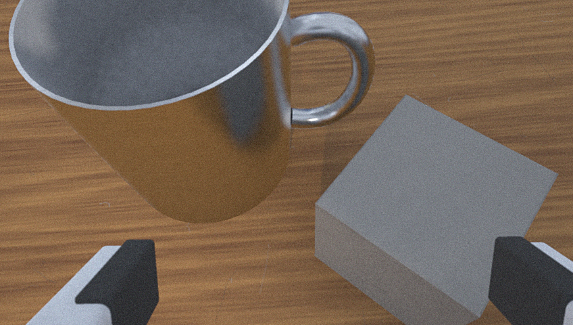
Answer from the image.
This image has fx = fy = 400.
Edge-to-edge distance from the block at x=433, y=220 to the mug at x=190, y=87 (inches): 0.7
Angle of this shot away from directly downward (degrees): 31
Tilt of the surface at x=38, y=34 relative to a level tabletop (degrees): 89
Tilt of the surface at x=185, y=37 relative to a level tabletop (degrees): 87
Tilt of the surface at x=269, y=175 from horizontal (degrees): 87
